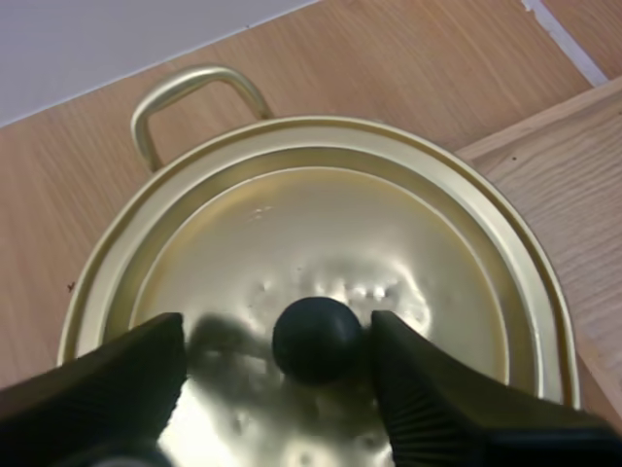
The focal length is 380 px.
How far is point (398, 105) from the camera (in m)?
0.241
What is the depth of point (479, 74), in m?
0.247
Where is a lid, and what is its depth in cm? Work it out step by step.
Position in the image: (353, 211)
Opposite edges: (75, 291), (560, 291)
Size in pixels = 560 - 75 = 485 px
Real size: about 17.1 cm
Distance from the camera = focal length * real size / size in pixels = 380 * 17.1 / 485 = 13.4 cm
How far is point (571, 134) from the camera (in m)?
0.224
